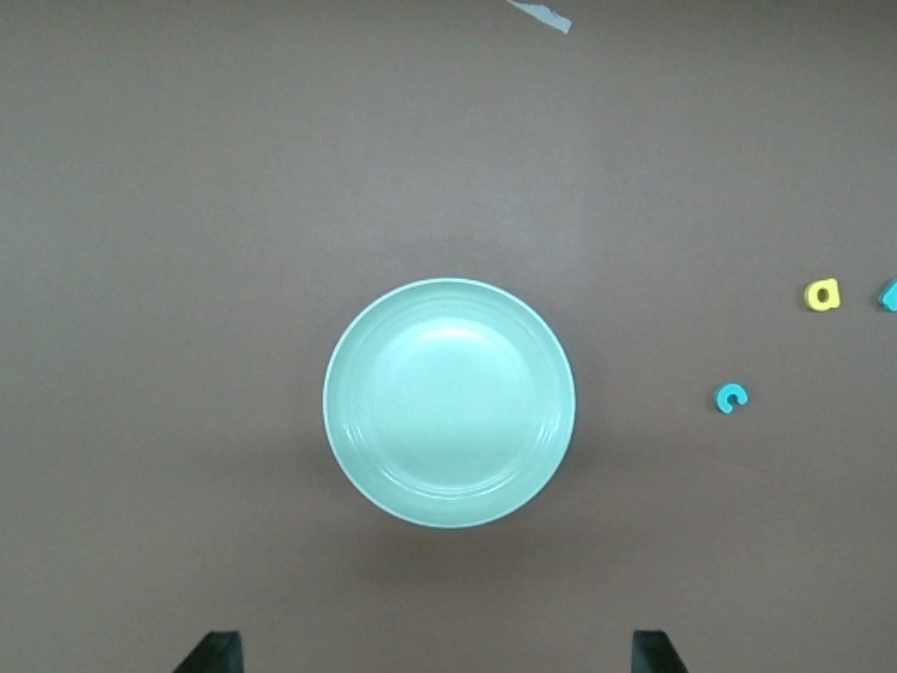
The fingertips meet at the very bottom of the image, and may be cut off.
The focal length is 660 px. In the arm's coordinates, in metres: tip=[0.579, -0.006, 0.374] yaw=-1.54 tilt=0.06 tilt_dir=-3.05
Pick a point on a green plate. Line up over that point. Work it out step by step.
Green plate: at (447, 379)
Spot straight below the gripper: (467, 406)
Error right in the image: about -0.015 m
Error up in the image: about 0.021 m
Image right, in the arm's axes = (cos(yaw), sin(yaw)) = (cos(-1.54), sin(-1.54)) = (0.031, -1.000)
Image up, in the arm's axes = (-sin(yaw), cos(yaw)) = (1.000, 0.031)
Move = error right * image right + error up * image up = -0.015 * (0.031, -1.000) + 0.021 * (1.000, 0.031) = (0.021, 0.016) m
New position = tip + move = (0.579, -0.006) + (0.021, 0.016) = (0.600, 0.010) m
Length of the move = sqrt(0.021^2 + 0.016^2) = 0.026 m
Lined up before the move (within 0.02 m)? 0.026 >= 0.02, so no
